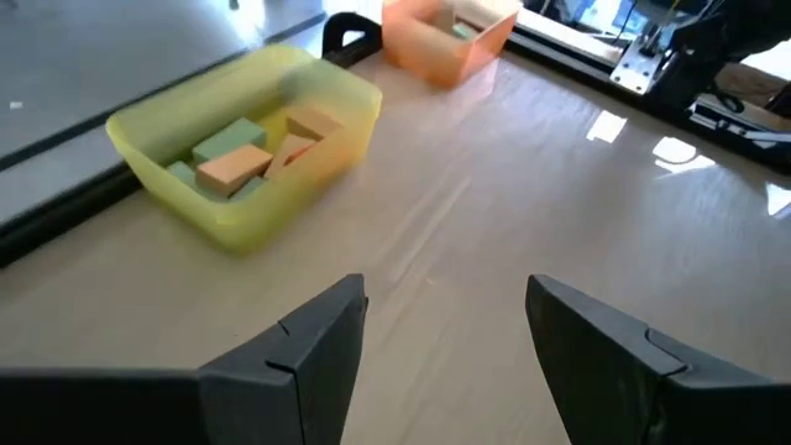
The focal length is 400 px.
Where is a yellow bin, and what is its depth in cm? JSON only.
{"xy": [278, 78], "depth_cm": 39.6}
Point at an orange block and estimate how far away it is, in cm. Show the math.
Position in the image: (224, 173)
Endpoints: (202, 185), (270, 155)
Span in pixels = sqrt((270 - 202)**2 + (185 - 155)**2) = 74 px
Real span ~ 6.3 cm
Distance = focal length * real span / span in pixels = 400 * 6.3 / 74 = 34.1 cm
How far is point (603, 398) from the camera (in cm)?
7.0
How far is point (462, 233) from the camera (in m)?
0.356
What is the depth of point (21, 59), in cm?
157.7
